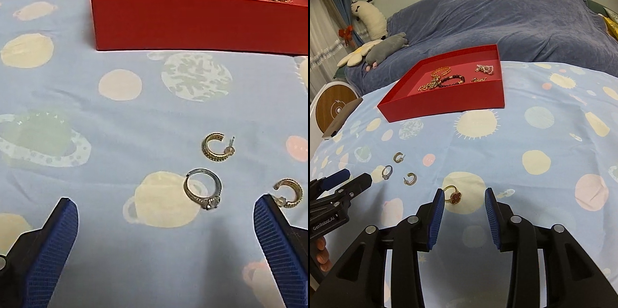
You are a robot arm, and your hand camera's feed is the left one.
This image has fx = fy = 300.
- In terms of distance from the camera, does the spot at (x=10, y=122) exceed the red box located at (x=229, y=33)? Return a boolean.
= false
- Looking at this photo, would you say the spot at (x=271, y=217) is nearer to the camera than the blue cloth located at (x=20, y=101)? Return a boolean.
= true
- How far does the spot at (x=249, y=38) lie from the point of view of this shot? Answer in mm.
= 213
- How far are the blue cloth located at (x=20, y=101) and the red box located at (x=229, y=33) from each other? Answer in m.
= 0.160
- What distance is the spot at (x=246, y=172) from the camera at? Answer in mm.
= 168
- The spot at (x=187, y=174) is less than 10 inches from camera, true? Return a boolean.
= true
